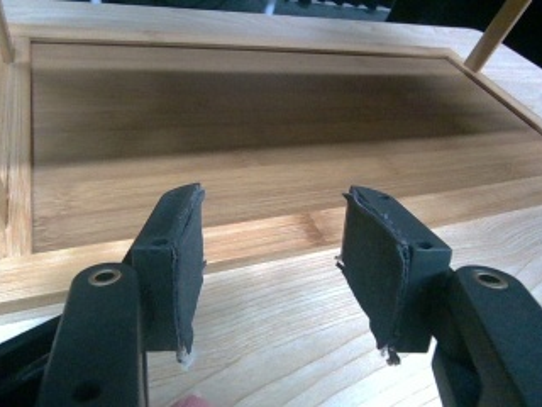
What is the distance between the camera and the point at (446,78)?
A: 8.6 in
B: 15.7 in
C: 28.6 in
B
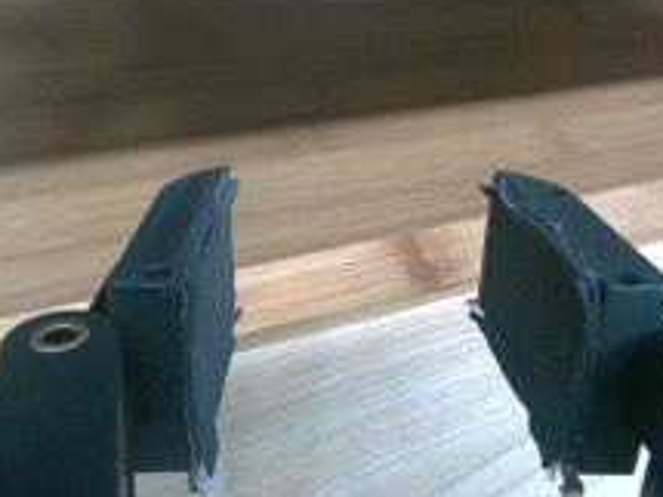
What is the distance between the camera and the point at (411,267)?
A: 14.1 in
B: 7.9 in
B
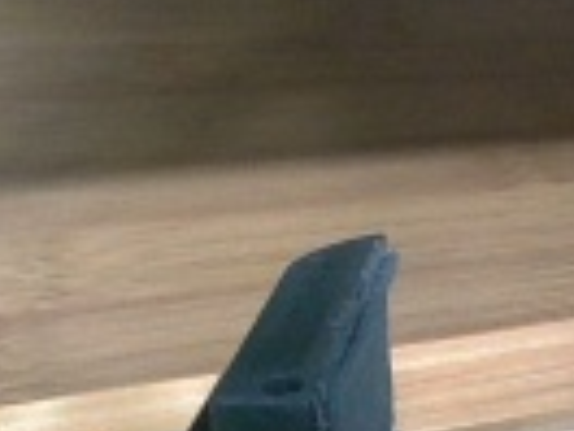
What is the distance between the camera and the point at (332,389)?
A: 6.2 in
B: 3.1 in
B
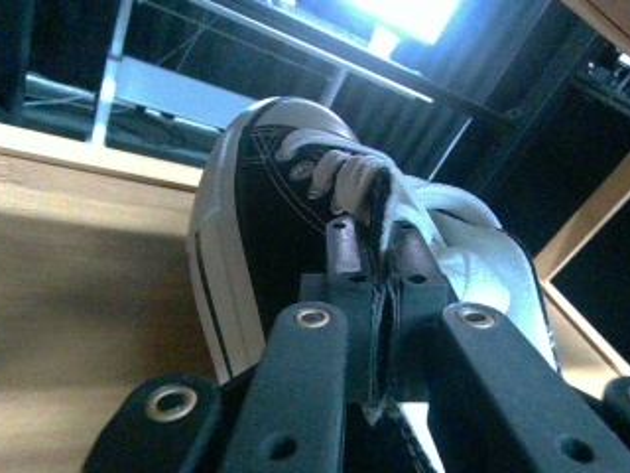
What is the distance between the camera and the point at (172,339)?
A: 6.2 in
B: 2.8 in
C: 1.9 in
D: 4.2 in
A
